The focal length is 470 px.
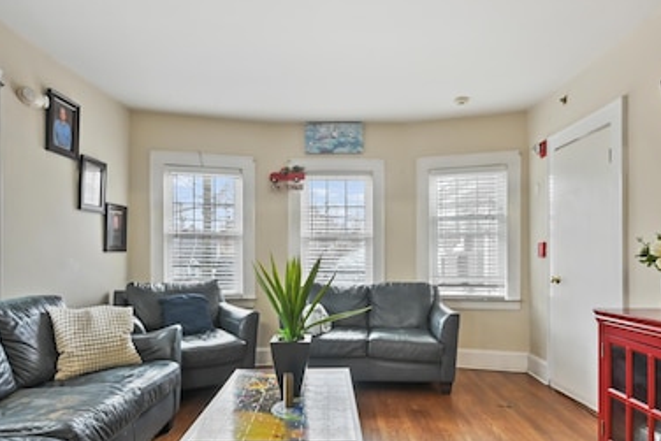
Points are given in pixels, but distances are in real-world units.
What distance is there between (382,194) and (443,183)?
2.02ft

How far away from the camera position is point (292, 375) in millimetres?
1982

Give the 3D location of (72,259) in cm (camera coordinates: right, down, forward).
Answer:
(-194, 30, 358)

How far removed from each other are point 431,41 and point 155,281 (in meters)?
3.23

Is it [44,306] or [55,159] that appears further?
[55,159]

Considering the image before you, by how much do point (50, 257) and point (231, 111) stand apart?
2.05 m

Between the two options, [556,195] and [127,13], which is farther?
[556,195]

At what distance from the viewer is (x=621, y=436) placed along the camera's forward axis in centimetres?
223

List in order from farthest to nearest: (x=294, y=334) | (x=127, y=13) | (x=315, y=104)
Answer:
(x=315, y=104) > (x=127, y=13) > (x=294, y=334)

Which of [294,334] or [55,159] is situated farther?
[55,159]

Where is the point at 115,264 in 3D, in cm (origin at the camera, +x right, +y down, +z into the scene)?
(-193, 41, 425)

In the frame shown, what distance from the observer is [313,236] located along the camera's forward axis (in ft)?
15.7

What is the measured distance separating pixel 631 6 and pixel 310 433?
2851mm

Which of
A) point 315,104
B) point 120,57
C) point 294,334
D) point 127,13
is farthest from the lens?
point 315,104

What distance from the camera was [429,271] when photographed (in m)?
4.65

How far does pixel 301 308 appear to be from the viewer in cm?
199

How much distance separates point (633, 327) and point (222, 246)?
3586 millimetres

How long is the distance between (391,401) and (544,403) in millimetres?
1153

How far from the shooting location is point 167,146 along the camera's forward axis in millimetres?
4680

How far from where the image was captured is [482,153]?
461 cm

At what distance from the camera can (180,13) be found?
2793 mm

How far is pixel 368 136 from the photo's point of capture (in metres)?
4.84

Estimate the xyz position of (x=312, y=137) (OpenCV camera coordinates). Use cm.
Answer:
(-18, -81, 481)
